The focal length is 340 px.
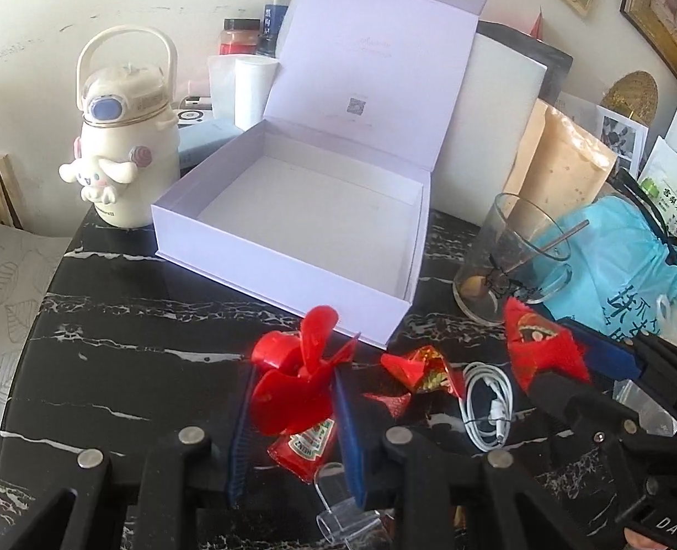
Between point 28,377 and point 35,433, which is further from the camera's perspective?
point 28,377

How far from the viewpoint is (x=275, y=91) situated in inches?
15.06

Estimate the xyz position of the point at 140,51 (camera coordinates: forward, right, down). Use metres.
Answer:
(0.432, -0.338, -0.409)

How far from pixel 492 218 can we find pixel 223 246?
0.735 feet

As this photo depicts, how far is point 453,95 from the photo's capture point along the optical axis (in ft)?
1.146

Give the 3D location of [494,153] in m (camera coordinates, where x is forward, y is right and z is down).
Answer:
(0.385, 0.205, -0.155)

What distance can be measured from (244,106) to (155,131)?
197 millimetres

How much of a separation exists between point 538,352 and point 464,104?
1.134 feet

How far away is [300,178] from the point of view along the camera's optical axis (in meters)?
0.412

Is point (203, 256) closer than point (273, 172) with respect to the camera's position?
Yes

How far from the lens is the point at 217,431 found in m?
0.073

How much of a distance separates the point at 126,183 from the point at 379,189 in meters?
0.300

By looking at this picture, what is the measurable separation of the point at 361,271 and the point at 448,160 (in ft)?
0.643

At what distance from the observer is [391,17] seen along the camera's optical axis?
12.81 inches

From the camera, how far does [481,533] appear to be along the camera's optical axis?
50 millimetres

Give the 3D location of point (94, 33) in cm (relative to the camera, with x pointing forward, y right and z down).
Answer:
(37.4, -42.1, -44.7)

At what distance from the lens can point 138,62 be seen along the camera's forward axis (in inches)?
17.56

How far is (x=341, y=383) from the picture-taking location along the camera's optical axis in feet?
0.322

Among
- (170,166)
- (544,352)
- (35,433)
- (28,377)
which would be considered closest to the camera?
(544,352)

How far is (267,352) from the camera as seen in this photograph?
11.1 centimetres

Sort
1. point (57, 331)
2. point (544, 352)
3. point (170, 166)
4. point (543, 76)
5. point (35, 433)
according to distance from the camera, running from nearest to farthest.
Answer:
point (544, 352), point (35, 433), point (57, 331), point (170, 166), point (543, 76)

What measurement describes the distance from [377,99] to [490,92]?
5.76 inches

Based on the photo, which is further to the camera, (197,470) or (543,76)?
(543,76)
